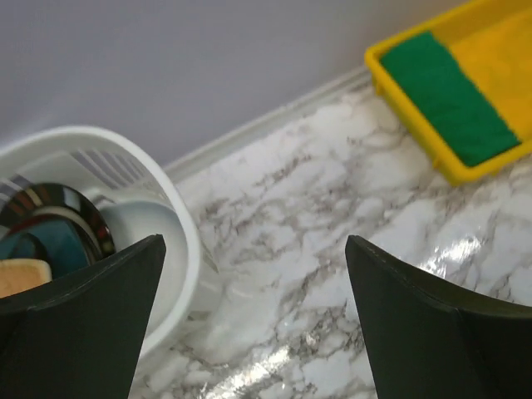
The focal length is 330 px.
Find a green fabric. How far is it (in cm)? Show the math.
Position in the image: (420, 64)
Endpoints: (427, 119), (471, 83)
Size in pixels = √((471 - 427)² + (119 - 83)²) = 57 px
True size ≈ 7.7 cm
Depth = focal length × true size / size in pixels = 330 × 7.7 / 57 = 44.6 cm
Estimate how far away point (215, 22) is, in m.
0.371
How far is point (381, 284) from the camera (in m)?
0.107
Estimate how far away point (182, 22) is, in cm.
35.4
